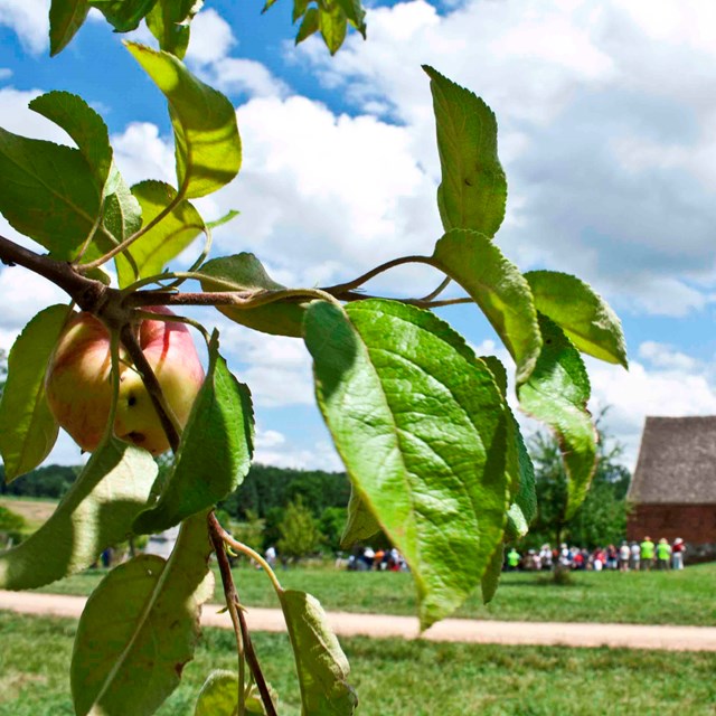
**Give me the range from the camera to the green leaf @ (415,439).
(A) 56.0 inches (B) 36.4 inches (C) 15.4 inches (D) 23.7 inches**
(C)

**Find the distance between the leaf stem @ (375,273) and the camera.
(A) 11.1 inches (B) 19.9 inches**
(B)

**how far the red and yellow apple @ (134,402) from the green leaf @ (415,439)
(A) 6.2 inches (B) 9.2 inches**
(B)

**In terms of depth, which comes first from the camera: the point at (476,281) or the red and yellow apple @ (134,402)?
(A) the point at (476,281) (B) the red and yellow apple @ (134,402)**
(A)

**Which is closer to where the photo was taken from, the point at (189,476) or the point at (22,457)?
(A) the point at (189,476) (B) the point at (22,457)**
(A)

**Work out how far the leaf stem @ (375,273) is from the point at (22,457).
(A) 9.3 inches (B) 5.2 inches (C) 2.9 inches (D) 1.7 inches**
(A)

